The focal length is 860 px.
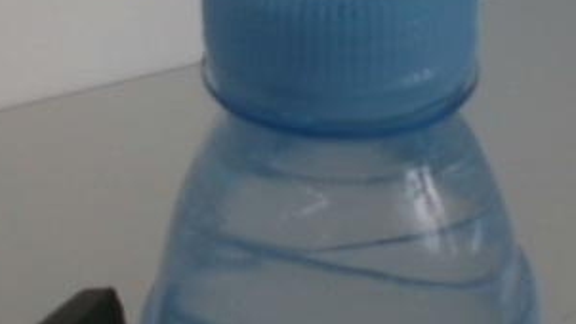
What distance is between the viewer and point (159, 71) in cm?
41.5

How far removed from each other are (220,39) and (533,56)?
156 mm

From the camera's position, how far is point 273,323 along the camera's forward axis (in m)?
0.281

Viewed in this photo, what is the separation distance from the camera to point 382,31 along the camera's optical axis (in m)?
0.422

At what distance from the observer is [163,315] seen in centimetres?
28.6

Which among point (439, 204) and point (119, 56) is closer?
point (439, 204)

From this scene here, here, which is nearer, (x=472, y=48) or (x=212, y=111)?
(x=212, y=111)

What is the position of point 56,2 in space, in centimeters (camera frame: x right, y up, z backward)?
(-9.7, 6.8, -37.4)

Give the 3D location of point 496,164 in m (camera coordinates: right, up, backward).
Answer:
(0.086, -0.001, -0.350)

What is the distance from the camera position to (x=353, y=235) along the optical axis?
317 millimetres

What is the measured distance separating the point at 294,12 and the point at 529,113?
119mm

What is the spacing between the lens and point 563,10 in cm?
46.5

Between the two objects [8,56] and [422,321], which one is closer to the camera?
[422,321]

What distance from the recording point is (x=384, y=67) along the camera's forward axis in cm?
41.2

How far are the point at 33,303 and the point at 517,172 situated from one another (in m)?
0.188

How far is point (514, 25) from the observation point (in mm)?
451

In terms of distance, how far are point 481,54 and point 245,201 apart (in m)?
0.161

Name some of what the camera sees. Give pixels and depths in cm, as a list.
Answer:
- bottle (340, 254): 30.8 cm
